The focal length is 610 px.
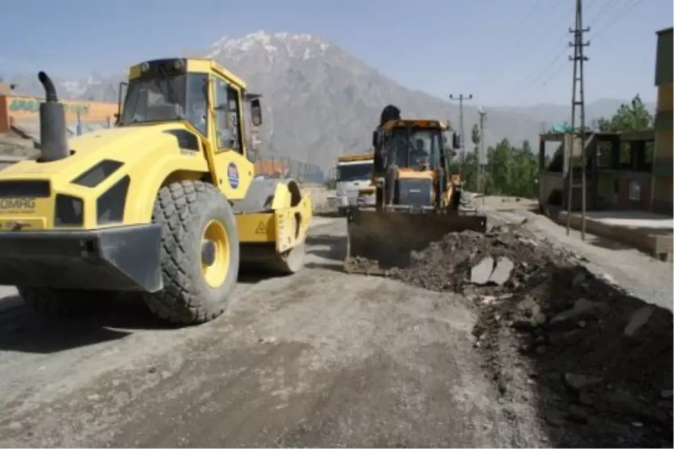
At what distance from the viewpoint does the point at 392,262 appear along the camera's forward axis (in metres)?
10.9

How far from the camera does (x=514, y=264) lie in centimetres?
912

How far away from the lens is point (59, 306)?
6.76 meters

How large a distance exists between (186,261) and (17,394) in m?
1.96

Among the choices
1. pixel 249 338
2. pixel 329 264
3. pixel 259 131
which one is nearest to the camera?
pixel 249 338

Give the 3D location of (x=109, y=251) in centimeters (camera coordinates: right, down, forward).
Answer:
(-194, 23, 517)

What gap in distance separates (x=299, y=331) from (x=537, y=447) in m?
3.09

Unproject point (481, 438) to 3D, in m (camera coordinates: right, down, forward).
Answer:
(0.95, 1.42, 4.03)

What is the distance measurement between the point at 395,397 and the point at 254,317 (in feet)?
9.16

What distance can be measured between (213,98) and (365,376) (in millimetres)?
4088

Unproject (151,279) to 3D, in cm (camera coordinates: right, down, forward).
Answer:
(-172, 51, 566)

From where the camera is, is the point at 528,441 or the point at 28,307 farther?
the point at 28,307

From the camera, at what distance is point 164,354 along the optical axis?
5.62m

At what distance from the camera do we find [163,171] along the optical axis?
603 centimetres

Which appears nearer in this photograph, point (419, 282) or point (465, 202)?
point (419, 282)

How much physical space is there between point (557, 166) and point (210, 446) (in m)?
28.3

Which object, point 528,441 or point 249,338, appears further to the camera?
point 249,338

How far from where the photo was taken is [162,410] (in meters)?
4.39

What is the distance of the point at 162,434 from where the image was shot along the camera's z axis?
4.02 meters

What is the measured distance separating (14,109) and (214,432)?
118 ft

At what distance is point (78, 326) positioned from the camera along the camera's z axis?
21.5 ft

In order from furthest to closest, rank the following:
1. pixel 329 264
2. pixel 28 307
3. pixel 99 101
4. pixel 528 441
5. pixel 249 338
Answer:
pixel 99 101, pixel 329 264, pixel 28 307, pixel 249 338, pixel 528 441

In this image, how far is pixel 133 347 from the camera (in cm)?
584
